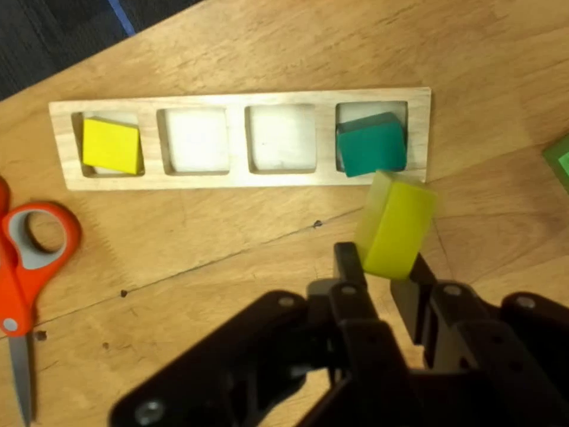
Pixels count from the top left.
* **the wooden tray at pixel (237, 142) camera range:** 10 in
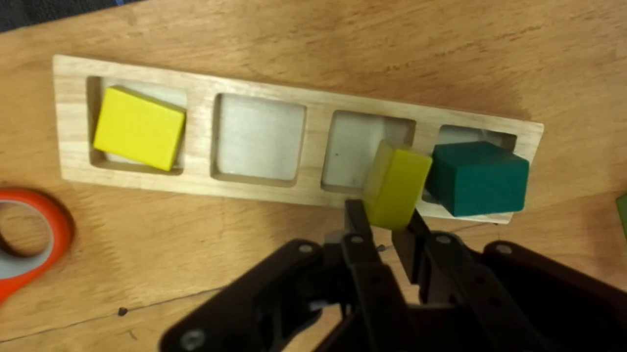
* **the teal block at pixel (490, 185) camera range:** 6 in
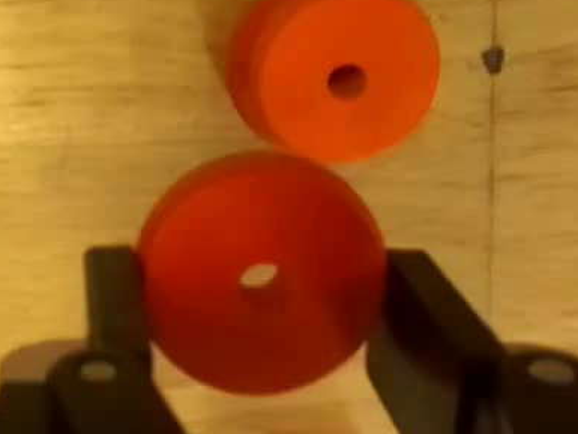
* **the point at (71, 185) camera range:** 10 in
